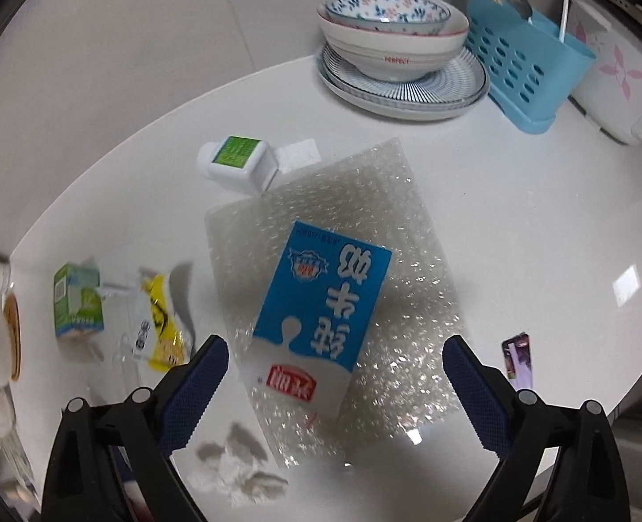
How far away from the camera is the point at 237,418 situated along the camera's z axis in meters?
0.189

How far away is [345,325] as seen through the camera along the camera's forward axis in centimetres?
15.3

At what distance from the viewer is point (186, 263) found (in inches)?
9.07

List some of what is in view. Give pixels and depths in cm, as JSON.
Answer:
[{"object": "tissue", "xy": [236, 468], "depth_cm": 15.1}, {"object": "milk carton", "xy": [320, 321], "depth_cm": 15.5}, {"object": "bubble wrap", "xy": [402, 224], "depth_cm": 21.3}]

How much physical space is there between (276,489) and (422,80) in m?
0.413

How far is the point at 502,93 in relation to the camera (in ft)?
0.716

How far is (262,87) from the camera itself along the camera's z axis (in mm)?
281

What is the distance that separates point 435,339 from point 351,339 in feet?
0.256

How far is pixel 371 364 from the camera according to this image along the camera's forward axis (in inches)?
7.37

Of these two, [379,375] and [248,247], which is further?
[248,247]

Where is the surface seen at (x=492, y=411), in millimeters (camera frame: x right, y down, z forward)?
(50, 45, 60)

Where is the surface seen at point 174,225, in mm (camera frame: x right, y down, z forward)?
(-147, -35, 244)

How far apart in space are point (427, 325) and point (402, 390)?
5.3 cm

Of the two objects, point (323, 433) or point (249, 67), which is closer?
point (323, 433)

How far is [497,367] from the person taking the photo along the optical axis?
17.2cm

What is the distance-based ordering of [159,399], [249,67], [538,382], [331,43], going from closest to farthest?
[159,399] < [538,382] < [331,43] < [249,67]

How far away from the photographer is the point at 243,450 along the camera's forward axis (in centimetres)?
16.4

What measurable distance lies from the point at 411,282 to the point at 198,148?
261 mm
